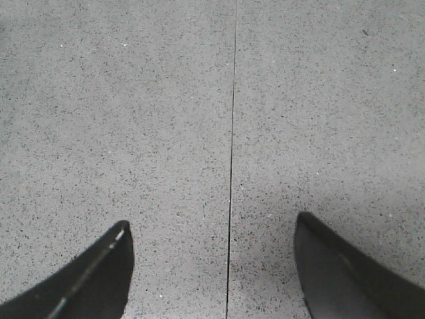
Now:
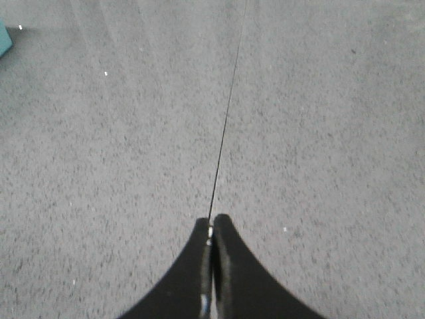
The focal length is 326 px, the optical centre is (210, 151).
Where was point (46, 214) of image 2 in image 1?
hidden
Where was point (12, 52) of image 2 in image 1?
out of view
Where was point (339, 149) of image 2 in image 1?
[351, 170]
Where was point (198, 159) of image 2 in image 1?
[209, 193]
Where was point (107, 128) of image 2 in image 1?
[109, 160]
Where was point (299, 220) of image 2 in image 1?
hidden
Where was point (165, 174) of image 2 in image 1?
[178, 214]
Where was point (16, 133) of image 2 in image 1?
[15, 173]
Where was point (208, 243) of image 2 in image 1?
on the gripper
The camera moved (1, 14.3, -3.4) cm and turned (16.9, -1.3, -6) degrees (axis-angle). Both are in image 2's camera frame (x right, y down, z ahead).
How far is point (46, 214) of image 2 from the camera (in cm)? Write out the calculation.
Same point in image 1: hidden, so can't triangulate
Estimated depth ≈ 33.9 cm
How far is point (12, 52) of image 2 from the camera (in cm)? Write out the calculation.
Same point in image 1: out of view, so can't triangulate
Estimated depth ≈ 54.9 cm
